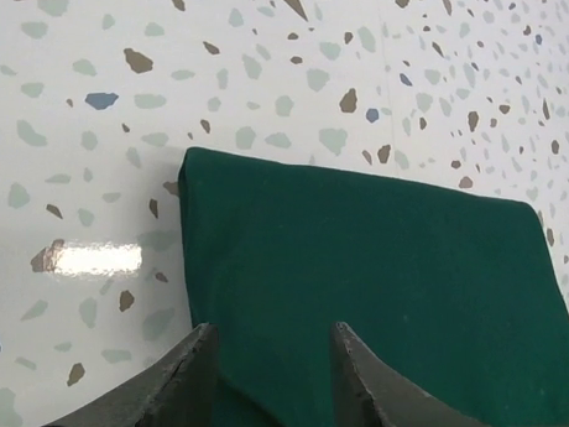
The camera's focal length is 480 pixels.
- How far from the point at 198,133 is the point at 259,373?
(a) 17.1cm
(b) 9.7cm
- (a)
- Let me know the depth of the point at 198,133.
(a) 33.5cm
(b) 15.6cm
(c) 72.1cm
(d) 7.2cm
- (a)
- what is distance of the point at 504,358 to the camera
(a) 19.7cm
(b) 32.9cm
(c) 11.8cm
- (b)
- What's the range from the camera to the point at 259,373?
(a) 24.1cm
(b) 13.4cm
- (a)
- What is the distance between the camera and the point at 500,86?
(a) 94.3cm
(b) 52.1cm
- (b)
